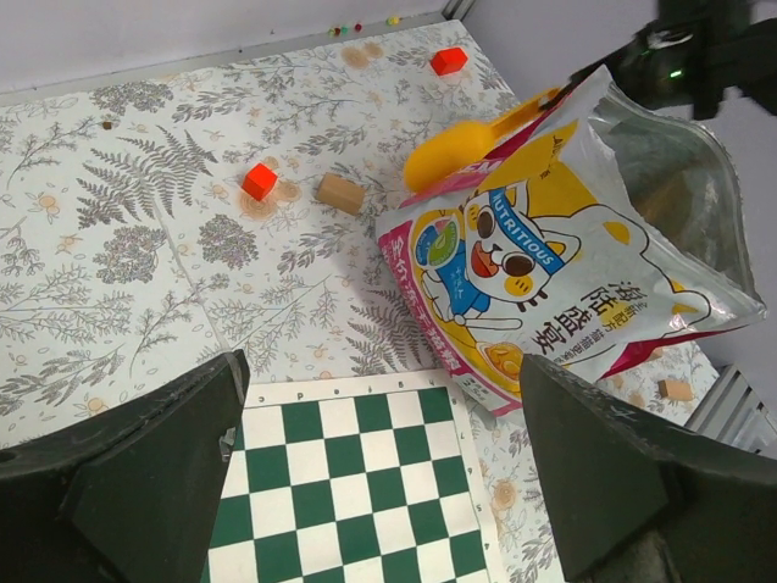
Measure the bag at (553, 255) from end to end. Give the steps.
Actual size ≈ 30.2 cm
Edges: (419, 322), (732, 168)
Size in pixels = √((732 − 419)² + (322 − 168)²) = 349 px
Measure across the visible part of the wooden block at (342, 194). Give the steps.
Actual size ≈ 5.2 cm
Edges: (319, 185), (362, 202)
Size in pixels = √((362 − 319)² + (202 − 185)²) = 46 px
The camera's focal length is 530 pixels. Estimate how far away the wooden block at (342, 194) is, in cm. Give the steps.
Depth = focal length × actual size / size in pixels = 530 × 5.2 / 46 = 59.9 cm
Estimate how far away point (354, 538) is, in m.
0.474
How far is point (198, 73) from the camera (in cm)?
59.9
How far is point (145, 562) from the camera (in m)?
0.090
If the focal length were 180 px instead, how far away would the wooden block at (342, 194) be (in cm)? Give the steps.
Depth = focal length × actual size / size in pixels = 180 × 5.2 / 46 = 20.3 cm
